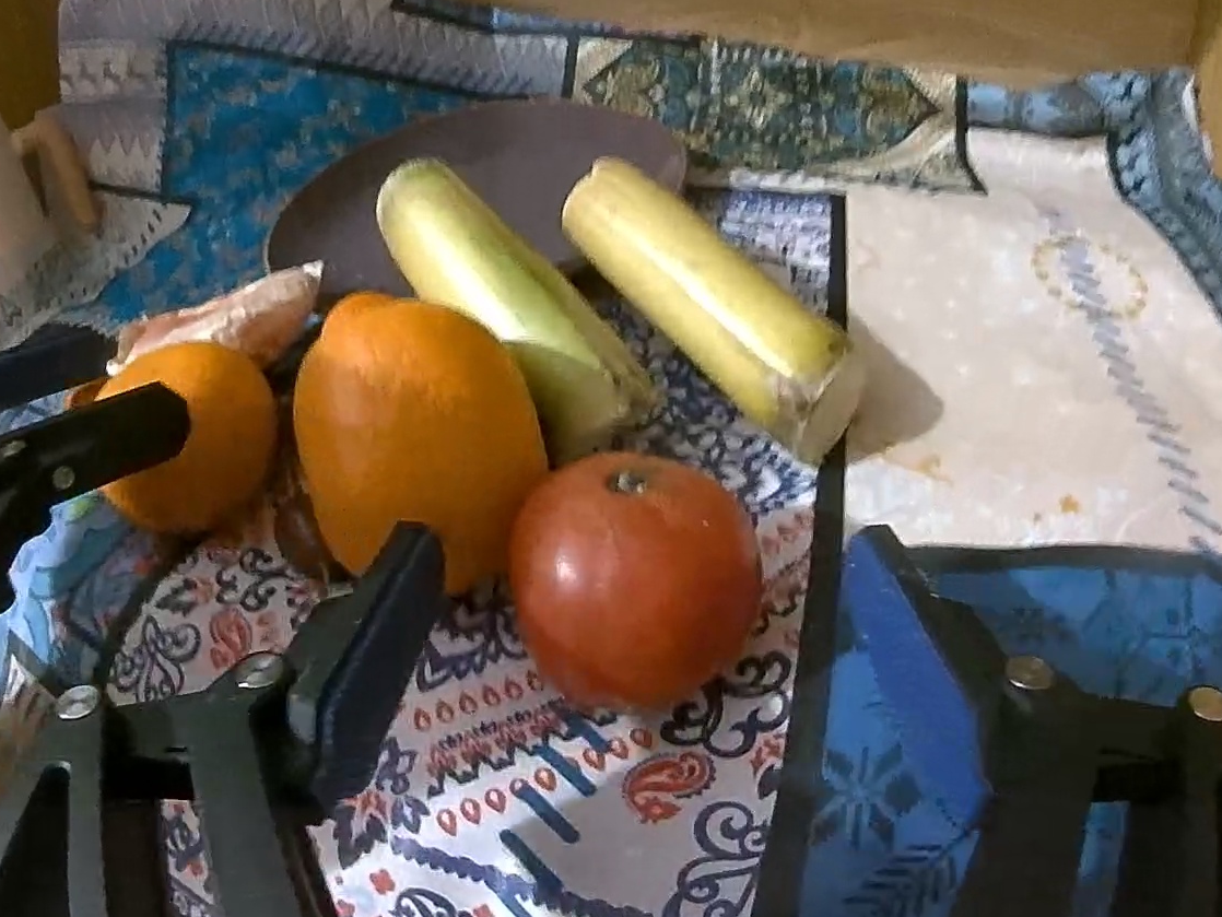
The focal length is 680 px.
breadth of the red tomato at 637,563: 4.5 centimetres
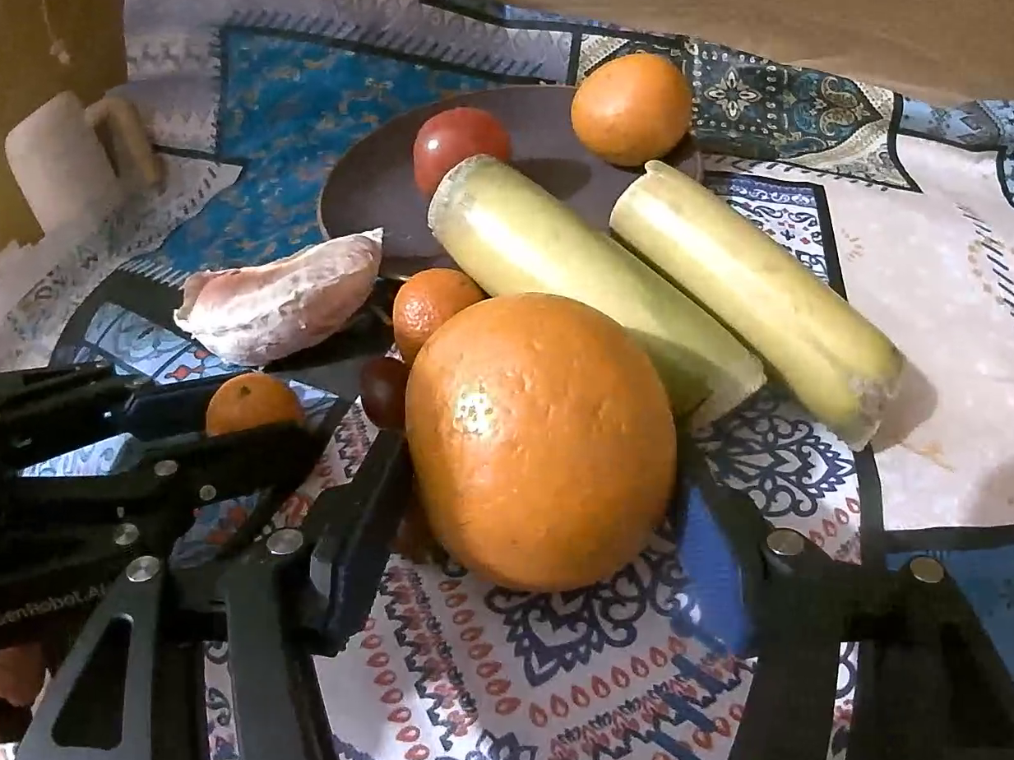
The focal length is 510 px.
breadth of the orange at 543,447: 5.2 centimetres
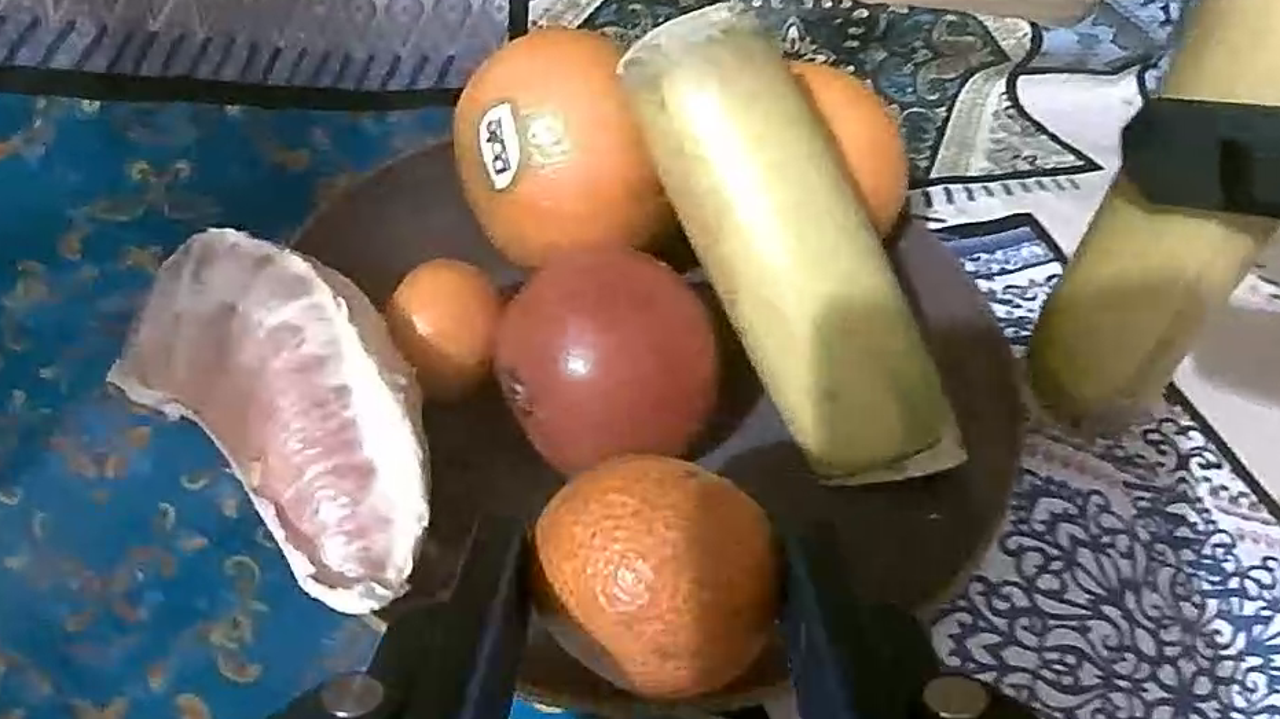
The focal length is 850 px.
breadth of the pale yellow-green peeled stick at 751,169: 3.7 centimetres
